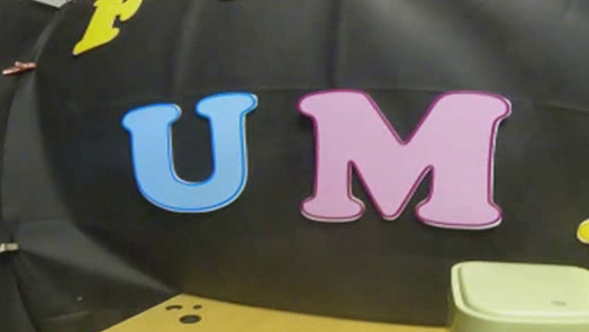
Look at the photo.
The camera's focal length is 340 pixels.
Operator: How far into the scene is the bin at column 541, row 331, counting from the camera? Measure in centimeters.
Robot: approx. 21.1cm
Operator: closer one? the spot at column 292, row 25 / the spot at column 188, row 285
Robot: the spot at column 292, row 25
Operator: How far from the camera would you say the spot at column 114, row 243 is? Measure in centimeters.
Robot: approx. 74.4cm
Operator: quick check: the spot at column 388, row 15 or the spot at column 217, row 223 closer to cam?
Robot: the spot at column 388, row 15
Operator: Give me the range from the camera to the spot at column 512, row 232. Measure in centimeters.
Robot: approx. 52.5cm
